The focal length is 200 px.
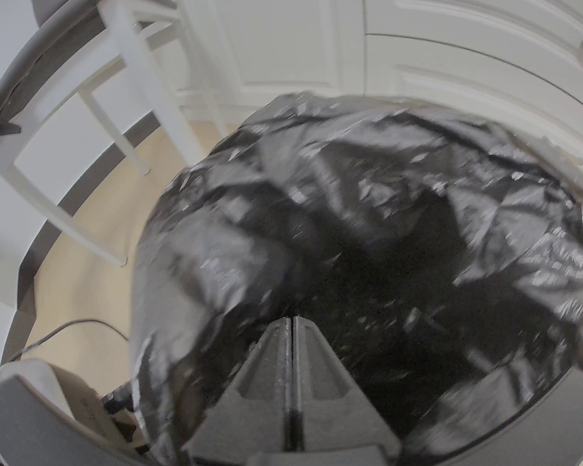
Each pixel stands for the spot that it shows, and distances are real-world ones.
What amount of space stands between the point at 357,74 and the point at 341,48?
0.06m

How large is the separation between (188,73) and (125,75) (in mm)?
457

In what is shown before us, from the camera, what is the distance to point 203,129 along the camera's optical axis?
68.7 cm

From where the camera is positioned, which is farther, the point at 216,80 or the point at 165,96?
the point at 216,80

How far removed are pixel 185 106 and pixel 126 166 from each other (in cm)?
37.9

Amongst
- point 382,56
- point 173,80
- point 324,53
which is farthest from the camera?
point 173,80

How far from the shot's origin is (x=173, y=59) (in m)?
0.47

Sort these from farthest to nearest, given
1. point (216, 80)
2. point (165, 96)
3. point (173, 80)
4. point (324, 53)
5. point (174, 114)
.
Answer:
1. point (173, 80)
2. point (216, 80)
3. point (324, 53)
4. point (174, 114)
5. point (165, 96)

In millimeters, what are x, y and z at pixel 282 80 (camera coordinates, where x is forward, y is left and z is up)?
(396, 20, 357)

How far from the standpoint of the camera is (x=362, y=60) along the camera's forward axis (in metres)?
0.28

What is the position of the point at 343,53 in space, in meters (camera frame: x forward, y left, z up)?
(0.280, -0.098, 0.325)

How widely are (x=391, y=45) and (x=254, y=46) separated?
0.991 ft

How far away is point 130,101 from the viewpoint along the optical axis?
0.66 metres

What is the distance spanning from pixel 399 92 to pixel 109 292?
2.567 feet

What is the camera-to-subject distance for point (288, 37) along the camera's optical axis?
294mm

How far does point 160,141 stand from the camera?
734 mm

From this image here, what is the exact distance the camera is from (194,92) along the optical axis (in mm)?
577

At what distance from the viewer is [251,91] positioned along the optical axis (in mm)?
469

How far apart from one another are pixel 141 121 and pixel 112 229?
0.61 meters

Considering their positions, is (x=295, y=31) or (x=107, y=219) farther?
(x=107, y=219)

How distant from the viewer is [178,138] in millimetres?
238

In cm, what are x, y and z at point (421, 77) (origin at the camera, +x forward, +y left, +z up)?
(24.6, -22.3, 25.7)

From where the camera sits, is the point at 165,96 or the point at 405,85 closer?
the point at 165,96
